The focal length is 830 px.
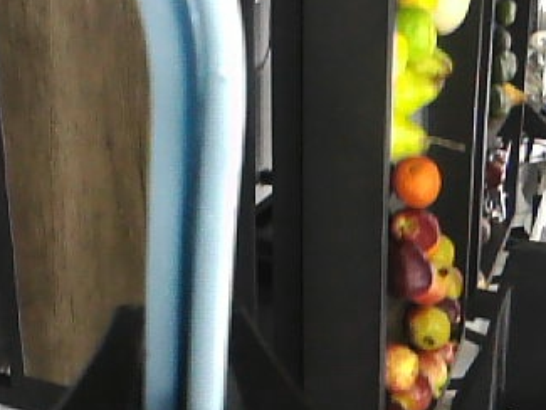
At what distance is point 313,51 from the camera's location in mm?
1002

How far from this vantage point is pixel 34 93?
1.226 meters

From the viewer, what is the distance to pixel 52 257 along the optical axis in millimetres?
1316

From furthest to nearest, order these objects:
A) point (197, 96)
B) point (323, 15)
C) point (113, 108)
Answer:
point (113, 108) → point (323, 15) → point (197, 96)

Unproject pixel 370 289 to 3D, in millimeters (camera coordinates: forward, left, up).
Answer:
(1025, -115, -101)

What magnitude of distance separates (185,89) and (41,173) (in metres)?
1.235

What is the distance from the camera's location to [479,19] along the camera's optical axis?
155.7cm

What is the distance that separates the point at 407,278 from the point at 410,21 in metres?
0.384

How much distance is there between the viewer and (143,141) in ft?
3.708

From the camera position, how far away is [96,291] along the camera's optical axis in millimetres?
1303

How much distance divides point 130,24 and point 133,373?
3.514 ft

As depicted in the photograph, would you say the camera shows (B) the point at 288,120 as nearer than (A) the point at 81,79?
Yes

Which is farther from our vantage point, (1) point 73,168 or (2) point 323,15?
(1) point 73,168

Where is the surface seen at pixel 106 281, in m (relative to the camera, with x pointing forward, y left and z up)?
(1.288, 0.260, -0.121)

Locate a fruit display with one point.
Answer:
(422, 120)

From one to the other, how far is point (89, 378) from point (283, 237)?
95.4 cm

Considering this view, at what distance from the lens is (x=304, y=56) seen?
1010 mm

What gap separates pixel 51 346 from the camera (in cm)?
138.4
